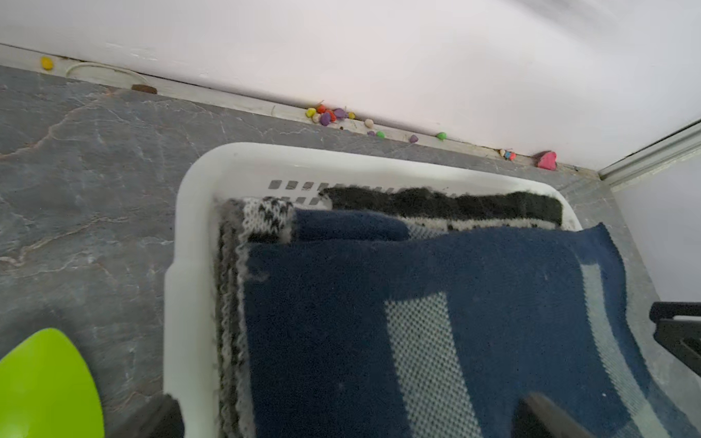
What distance separates point [80, 402] from point [136, 378], in millimeters?

29 mm

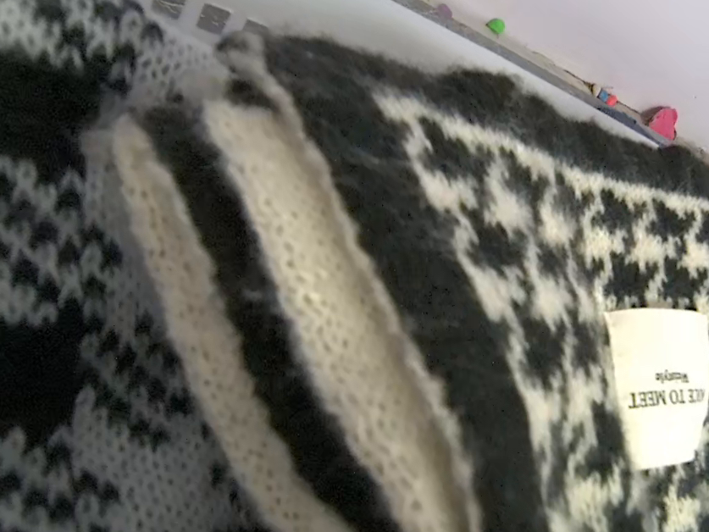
What distance separates point [102, 167] from point [703, 113], in millimeters?

613 mm

